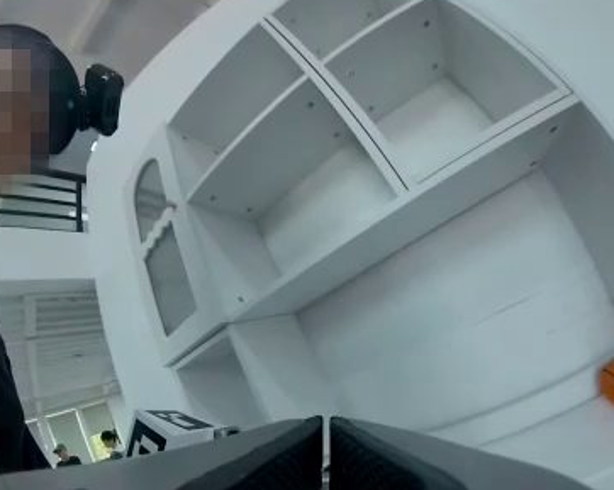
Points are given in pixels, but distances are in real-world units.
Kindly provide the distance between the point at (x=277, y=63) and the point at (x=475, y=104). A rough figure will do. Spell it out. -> fifty-four centimetres
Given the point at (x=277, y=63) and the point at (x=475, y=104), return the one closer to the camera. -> the point at (x=475, y=104)
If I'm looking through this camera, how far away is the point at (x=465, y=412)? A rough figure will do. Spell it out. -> forty-two centimetres
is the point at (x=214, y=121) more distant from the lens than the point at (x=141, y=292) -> yes
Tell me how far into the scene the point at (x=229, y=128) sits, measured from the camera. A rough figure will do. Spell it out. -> eighty-four centimetres
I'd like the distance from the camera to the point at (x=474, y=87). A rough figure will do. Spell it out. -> forty-eight centimetres
